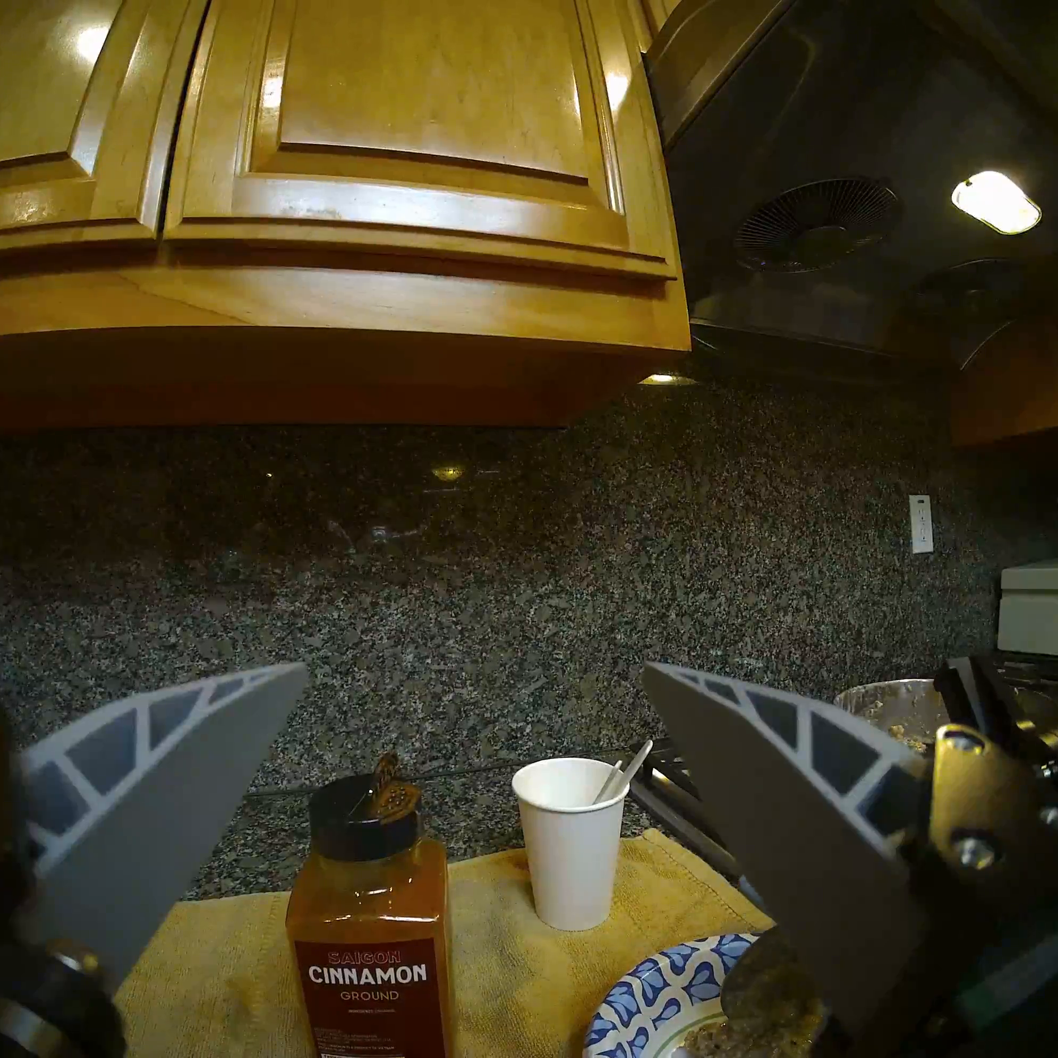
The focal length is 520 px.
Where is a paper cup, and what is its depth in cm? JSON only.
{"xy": [570, 832], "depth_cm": 34.2}
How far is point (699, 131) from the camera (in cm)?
42.8
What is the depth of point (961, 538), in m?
0.93
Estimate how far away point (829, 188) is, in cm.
48.6
